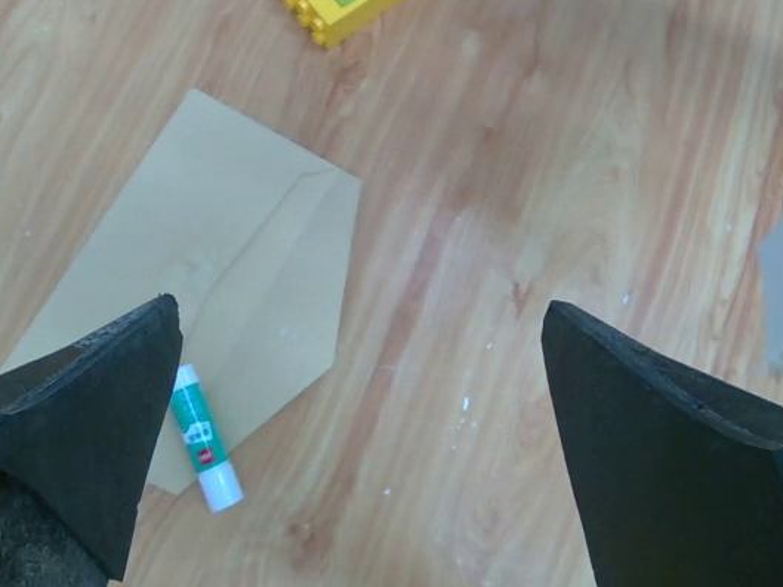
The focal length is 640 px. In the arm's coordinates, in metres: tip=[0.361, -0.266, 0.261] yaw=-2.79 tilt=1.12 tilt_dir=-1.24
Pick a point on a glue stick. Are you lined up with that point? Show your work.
Glue stick: pixel (218, 478)
Going straight down, the gripper lands at: (346, 361)
Offset right in the picture ≈ -0.070 m
Offset up in the picture ≈ -0.066 m
Picture right, in the arm's axes = (cos(yaw), sin(yaw)) = (cos(-2.79), sin(-2.79)) = (-0.939, -0.344)
Picture up, in the arm's axes = (-sin(yaw), cos(yaw)) = (0.344, -0.939)
Move = offset right × picture right + offset up × picture up = -0.070 × (-0.939, -0.344) + (-0.066) × (0.344, -0.939) = (0.043, 0.086) m
Goal = tip + move = (0.361, -0.266) + (0.043, 0.086) = (0.404, -0.180) m
Distance to move = √(0.043² + 0.086²) = 0.096 m
Lined up (within 0.02 m)? 0.096 ≥ 0.02, so no
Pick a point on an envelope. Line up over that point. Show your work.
Envelope: pixel (227, 226)
Going straight down, the gripper lands at: (346, 361)
Offset right in the picture ≈ -0.076 m
Offset up in the picture ≈ 0.081 m
Picture right, in the arm's axes = (cos(yaw), sin(yaw)) = (cos(-2.79), sin(-2.79)) = (-0.939, -0.344)
Picture up, in the arm's axes = (-sin(yaw), cos(yaw)) = (0.344, -0.939)
Move = offset right × picture right + offset up × picture up = -0.076 × (-0.939, -0.344) + 0.081 × (0.344, -0.939) = (0.099, -0.050) m
Goal = tip + move = (0.361, -0.266) + (0.099, -0.050) = (0.460, -0.316) m
Distance to move = √(0.099² + (-0.050)²) = 0.111 m
Lined up already (within 0.02 m)? 0.111 ≥ 0.02, so no
